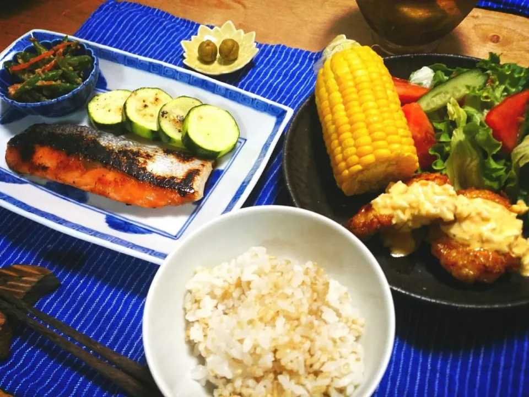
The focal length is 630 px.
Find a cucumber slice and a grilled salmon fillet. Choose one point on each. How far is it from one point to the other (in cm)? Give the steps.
Cucumber slice: at (452, 90), depth ≈ 45.5 cm
Grilled salmon fillet: at (108, 165), depth ≈ 46.2 cm
Difference in the image plane ≈ 25.6 cm
Depth difference = 46.2 - 45.5 = 0.7 cm
Total distance = √(difference in the image plane² + depth difference²) = √(25.6² + 0.7²) = 25.6 cm
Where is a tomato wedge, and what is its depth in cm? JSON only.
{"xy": [420, 133], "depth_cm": 44.5}
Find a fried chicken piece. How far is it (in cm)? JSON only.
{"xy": [384, 221], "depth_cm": 39.1}
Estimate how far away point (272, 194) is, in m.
0.459
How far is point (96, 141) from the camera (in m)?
0.479
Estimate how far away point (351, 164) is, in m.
0.414
